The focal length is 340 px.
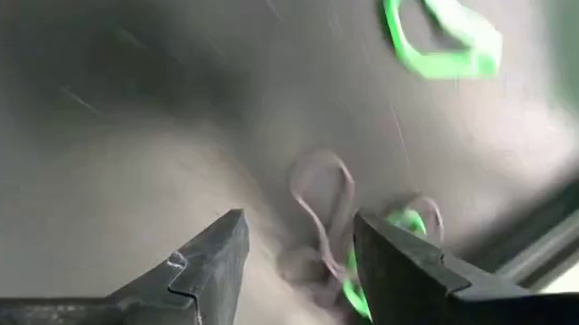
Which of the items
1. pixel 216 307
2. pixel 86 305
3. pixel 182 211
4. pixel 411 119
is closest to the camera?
pixel 86 305

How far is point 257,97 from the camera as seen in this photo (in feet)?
0.539

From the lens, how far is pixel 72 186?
0.148 metres

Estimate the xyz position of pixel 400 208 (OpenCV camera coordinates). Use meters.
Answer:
(0.074, 0.031, 0.233)

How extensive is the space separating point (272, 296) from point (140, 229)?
0.326 feet

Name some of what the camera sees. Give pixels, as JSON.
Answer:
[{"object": "pale band", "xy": [322, 206]}]

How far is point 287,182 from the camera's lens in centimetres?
19.1

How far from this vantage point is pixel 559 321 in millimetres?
41

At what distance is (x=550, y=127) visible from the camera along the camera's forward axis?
0.849ft

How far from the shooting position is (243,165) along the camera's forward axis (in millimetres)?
176

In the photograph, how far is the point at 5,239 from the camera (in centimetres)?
14.6

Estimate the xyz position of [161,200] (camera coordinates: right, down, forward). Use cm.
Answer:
(-6.3, 1.9, 16.7)

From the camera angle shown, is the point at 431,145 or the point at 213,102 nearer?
the point at 213,102

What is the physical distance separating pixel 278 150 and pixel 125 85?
0.078 m

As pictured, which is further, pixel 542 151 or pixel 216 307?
pixel 542 151

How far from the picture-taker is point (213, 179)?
173 mm

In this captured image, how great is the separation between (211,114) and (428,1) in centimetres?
12.4

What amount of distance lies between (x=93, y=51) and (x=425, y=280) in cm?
13.8
